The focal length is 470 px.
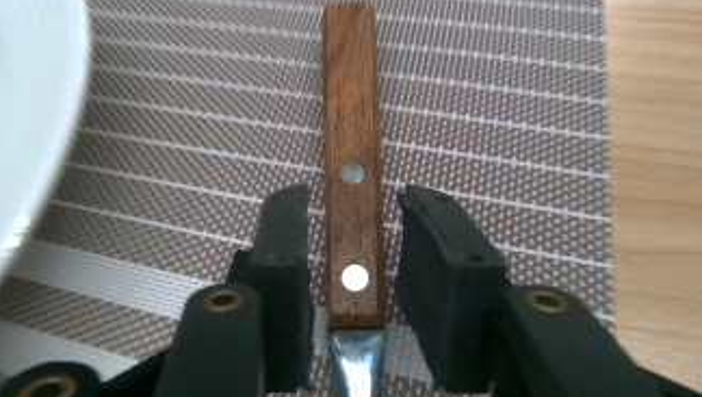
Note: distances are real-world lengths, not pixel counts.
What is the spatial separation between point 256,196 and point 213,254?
0.063 feet

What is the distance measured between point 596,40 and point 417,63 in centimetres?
5.4

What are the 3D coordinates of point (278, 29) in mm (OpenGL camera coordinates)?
(-24, 56, -154)

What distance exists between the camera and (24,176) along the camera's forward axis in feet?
0.31

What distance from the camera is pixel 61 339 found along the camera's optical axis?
0.353 ft

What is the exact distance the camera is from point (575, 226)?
11.8 centimetres

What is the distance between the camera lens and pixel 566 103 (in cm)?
13.5

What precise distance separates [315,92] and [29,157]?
7.7cm

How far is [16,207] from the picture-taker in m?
0.09

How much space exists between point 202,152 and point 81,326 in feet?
0.18

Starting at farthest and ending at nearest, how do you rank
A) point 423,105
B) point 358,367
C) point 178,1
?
point 178,1 → point 423,105 → point 358,367

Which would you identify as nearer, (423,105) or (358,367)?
(358,367)

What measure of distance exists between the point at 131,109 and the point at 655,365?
150 mm

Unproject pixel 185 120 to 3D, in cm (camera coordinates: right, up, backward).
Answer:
(-5.0, 2.3, -13.7)

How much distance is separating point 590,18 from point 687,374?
0.10m

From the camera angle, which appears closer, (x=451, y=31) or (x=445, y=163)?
(x=445, y=163)

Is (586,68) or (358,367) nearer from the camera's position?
(358,367)

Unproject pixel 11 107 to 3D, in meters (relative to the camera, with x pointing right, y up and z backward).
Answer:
(-0.083, 0.022, -0.108)

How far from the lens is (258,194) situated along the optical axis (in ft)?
0.41

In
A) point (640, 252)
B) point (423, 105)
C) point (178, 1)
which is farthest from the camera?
point (178, 1)

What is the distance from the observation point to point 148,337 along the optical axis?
0.11 m

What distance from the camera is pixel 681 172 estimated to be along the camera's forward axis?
0.12 m

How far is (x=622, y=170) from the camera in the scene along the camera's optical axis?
125 millimetres
